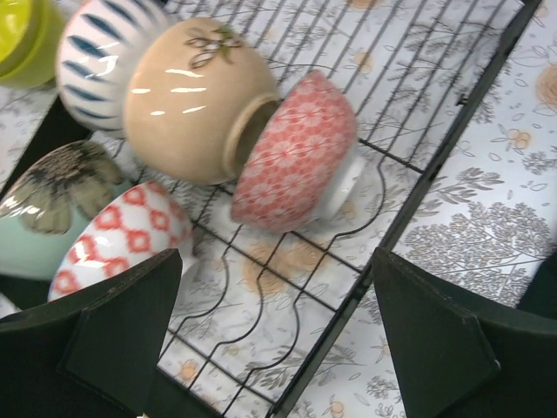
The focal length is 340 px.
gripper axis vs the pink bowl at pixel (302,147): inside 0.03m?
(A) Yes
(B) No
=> (A) Yes
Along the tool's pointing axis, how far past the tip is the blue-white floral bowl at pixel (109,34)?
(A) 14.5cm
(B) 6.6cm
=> (A) 14.5cm
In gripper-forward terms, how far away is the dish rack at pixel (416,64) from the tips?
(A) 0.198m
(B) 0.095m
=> (A) 0.198m
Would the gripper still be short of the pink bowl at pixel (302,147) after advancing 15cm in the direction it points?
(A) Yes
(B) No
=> (B) No
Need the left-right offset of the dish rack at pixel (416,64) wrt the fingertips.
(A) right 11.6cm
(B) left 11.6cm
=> (A) right 11.6cm
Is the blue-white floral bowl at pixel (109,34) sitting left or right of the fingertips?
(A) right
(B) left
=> (B) left
